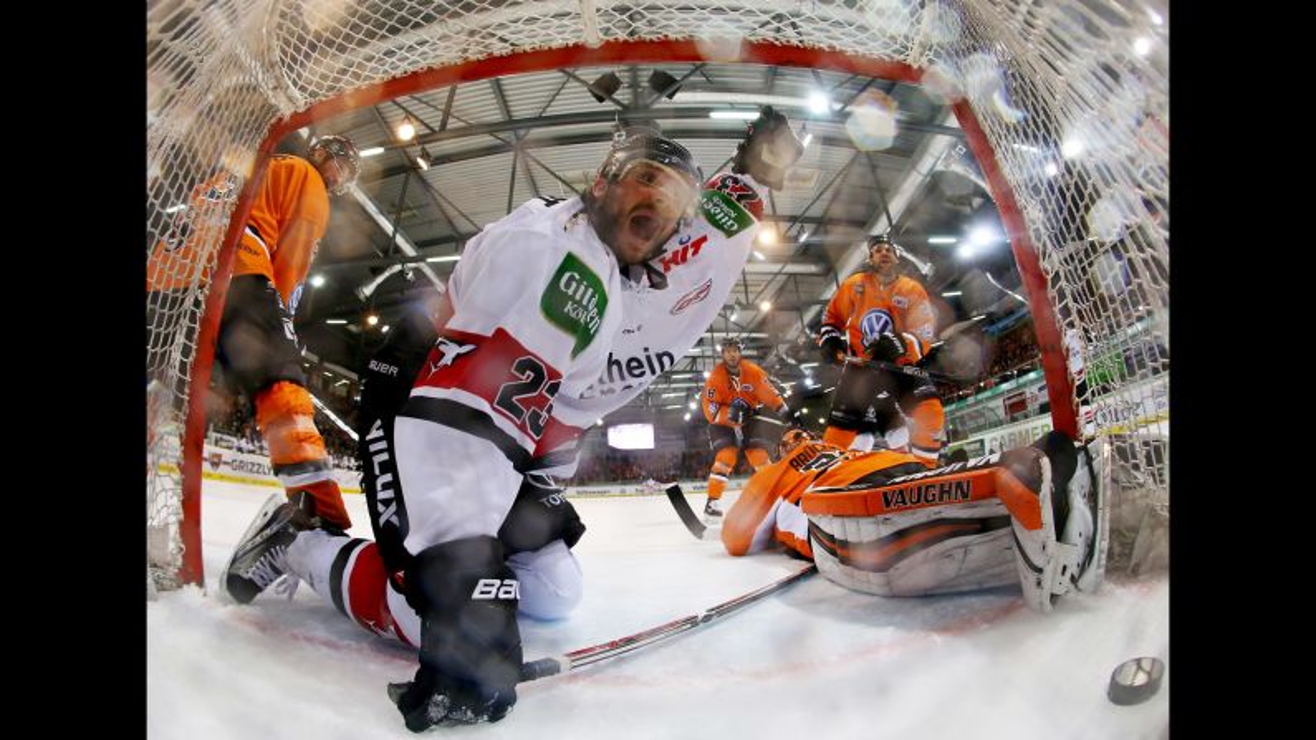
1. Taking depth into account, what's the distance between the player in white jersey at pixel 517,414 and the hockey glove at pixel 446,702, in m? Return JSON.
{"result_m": 0.50}
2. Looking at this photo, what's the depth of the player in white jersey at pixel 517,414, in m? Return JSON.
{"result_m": 1.31}
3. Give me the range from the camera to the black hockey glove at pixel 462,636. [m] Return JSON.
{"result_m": 1.24}
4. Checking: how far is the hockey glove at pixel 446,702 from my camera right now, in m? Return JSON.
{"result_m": 1.22}
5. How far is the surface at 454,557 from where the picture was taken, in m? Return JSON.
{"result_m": 1.26}
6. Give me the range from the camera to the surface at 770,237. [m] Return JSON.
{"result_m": 1.77}
